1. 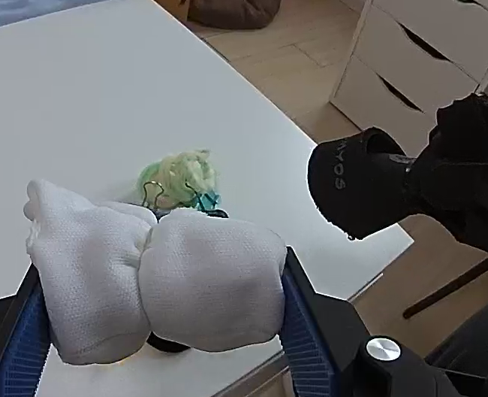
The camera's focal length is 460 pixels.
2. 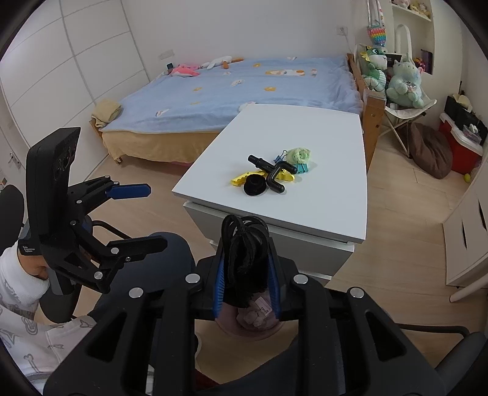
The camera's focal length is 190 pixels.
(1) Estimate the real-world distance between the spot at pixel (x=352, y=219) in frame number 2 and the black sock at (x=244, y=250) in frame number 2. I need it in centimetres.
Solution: 21 cm
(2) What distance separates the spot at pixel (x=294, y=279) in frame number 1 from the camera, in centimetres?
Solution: 11 cm
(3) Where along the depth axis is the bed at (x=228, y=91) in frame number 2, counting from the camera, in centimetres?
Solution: 90 cm
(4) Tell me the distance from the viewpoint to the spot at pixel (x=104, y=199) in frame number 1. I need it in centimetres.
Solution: 30 cm
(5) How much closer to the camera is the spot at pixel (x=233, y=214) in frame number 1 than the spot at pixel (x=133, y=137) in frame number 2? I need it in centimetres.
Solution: 69 cm
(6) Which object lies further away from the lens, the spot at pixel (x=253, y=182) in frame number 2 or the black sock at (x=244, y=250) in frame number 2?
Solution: The spot at pixel (x=253, y=182) in frame number 2
